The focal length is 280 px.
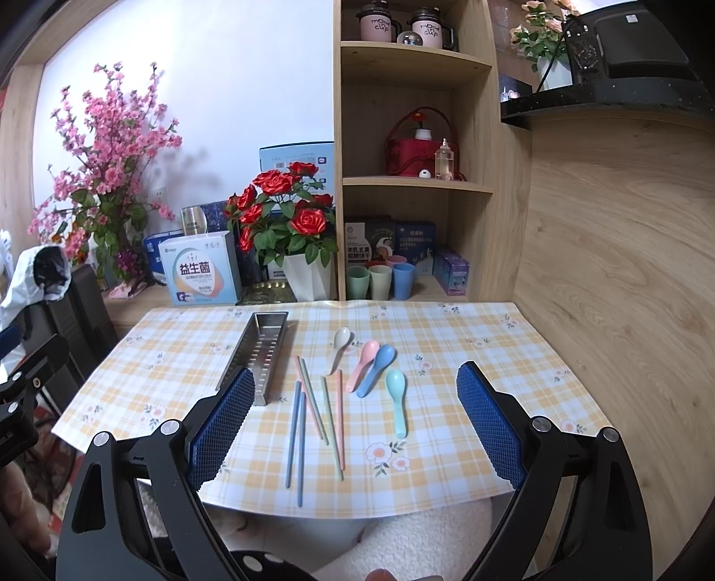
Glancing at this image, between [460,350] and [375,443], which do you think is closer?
[375,443]

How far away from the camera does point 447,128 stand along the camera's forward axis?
2.706 ft

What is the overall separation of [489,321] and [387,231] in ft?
1.444

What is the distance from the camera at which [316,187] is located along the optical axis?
0.672m

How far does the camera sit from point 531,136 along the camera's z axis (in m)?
0.556

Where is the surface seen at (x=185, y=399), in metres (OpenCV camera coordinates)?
(-0.334, 0.203, 0.450)

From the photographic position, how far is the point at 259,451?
368 mm

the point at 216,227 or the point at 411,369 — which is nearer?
the point at 411,369

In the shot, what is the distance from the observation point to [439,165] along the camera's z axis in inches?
27.53

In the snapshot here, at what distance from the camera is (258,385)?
503 mm

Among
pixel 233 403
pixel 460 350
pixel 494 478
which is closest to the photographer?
pixel 233 403

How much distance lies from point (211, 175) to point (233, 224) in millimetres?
337

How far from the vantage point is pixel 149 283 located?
1026mm

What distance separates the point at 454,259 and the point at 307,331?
54.1 centimetres

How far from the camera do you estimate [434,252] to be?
1.004m

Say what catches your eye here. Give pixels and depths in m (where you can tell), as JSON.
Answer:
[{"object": "yellow checked tablecloth", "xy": [469, 352], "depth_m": 0.586}, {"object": "wooden wall", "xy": [616, 268]}, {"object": "perforated steel utensil tray", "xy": [258, 354], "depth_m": 0.592}]

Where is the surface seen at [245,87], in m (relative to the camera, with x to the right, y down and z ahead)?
(-0.417, -0.809, 0.780)

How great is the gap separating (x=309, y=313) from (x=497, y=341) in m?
0.497
